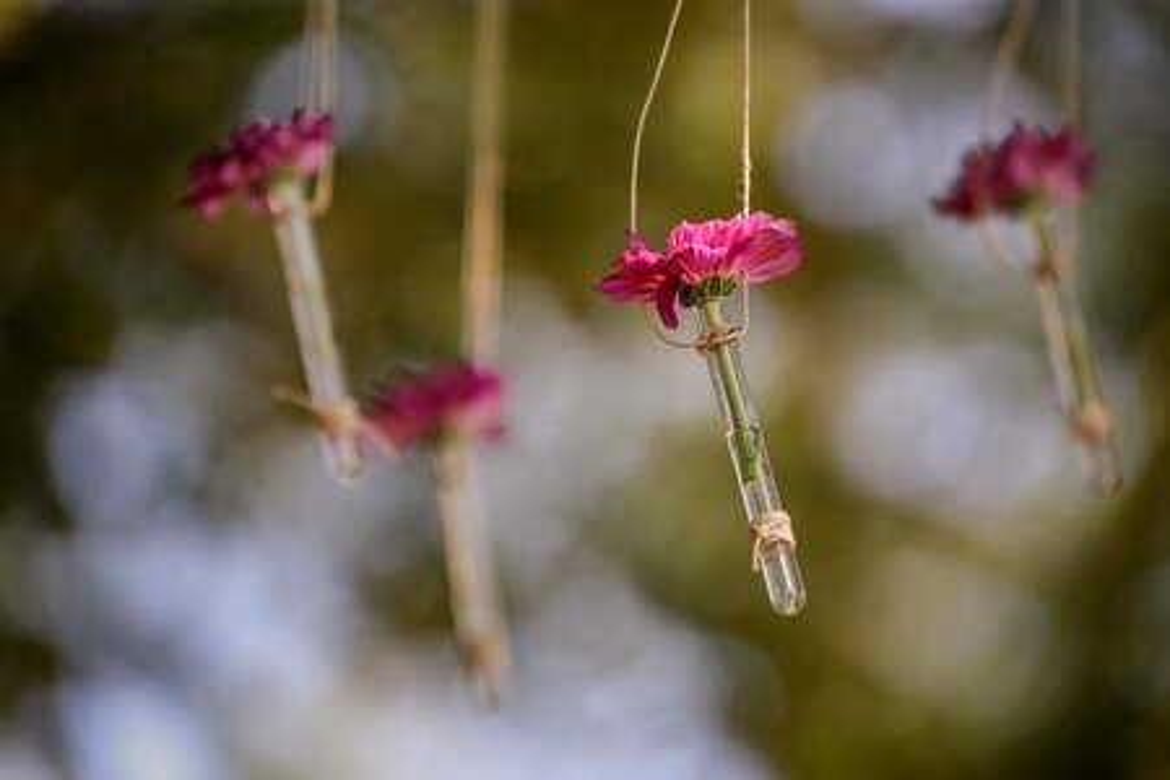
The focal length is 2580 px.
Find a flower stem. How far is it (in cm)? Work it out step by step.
Position in the image: (752, 464)
Edge pixels: (708, 302), (791, 612)
Span in the image = sqrt((791 - 708)^2 + (612 - 302)^2) = 321 px
Real span ≈ 8.9 cm
Depth = focal length * real span / span in the image = 2580 * 8.9 / 321 = 71.5 cm
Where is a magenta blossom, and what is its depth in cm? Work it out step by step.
Position in the image: (703, 263)
Edge pixels: (596, 289), (796, 237)
Span in the image = sqrt((796 - 596)^2 + (289 - 237)^2) = 207 px
Real span ≈ 5.8 cm
Depth = focal length * real span / span in the image = 2580 * 5.8 / 207 = 72.3 cm
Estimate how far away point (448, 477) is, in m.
0.79
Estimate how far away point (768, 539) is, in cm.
70.4
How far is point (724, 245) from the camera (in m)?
0.72
